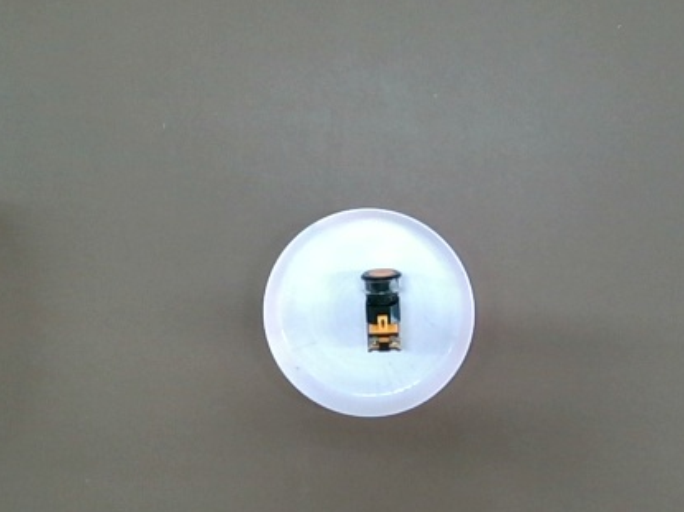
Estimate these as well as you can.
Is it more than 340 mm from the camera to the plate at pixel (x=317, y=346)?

Yep.

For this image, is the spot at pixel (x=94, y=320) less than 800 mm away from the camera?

Yep.

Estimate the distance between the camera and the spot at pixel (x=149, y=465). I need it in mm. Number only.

608

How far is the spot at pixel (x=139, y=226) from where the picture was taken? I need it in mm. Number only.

591

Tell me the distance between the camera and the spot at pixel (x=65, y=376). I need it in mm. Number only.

609

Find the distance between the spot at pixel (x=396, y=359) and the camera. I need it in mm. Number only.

574

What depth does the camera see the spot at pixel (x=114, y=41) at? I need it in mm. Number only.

581

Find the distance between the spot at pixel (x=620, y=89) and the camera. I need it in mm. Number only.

542

